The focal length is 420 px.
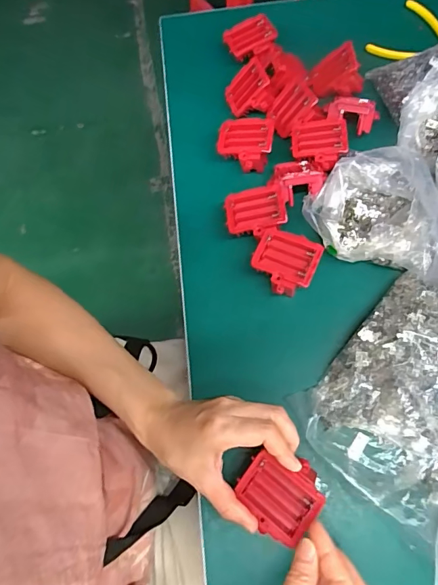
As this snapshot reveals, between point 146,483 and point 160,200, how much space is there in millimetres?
1068

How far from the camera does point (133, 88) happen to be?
1.562m

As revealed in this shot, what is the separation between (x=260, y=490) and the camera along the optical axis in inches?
14.59

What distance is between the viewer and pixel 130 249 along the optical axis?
4.583ft

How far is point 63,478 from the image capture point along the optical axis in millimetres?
326

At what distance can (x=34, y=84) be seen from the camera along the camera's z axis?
5.428 ft

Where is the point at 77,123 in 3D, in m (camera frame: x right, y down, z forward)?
(-0.484, -0.612, 1.507)

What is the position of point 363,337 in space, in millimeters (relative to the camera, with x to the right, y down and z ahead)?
(146, 42, 399)

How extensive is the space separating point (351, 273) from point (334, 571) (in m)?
0.271

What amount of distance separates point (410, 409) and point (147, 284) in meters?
1.053

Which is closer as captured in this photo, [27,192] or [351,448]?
[351,448]

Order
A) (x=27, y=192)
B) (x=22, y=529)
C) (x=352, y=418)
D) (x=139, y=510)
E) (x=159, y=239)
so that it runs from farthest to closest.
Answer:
(x=27, y=192) > (x=159, y=239) > (x=139, y=510) > (x=352, y=418) > (x=22, y=529)

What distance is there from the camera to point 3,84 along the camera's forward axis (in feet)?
5.480

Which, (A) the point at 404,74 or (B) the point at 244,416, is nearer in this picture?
(B) the point at 244,416

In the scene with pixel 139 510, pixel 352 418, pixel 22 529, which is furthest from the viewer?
pixel 139 510

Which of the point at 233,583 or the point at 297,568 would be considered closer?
the point at 297,568

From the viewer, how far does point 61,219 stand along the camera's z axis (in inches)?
58.32

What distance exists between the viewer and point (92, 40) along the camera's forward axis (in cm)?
166.3

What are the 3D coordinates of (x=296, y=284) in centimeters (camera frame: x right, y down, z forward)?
(8.4, -1.1, 41.7)

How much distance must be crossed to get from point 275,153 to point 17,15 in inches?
72.17

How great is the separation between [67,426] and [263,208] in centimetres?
27.7

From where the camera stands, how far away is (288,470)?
0.355 metres

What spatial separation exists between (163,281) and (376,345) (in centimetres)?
99.4
